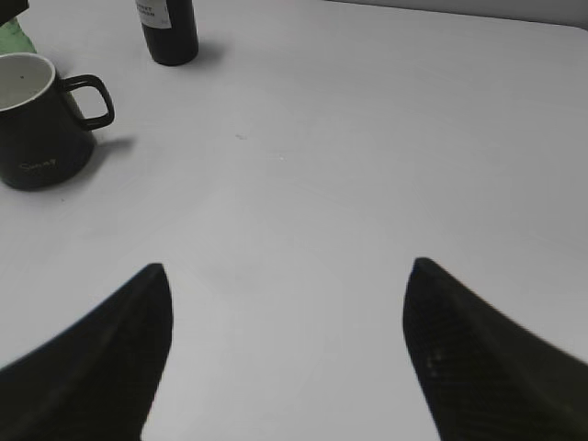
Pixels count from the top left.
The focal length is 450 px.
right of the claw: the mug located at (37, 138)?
no
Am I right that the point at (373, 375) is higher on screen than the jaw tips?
no
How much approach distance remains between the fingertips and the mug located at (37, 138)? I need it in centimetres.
26.1
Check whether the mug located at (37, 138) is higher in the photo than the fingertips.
yes
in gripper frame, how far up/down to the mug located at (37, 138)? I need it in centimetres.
3.0 down
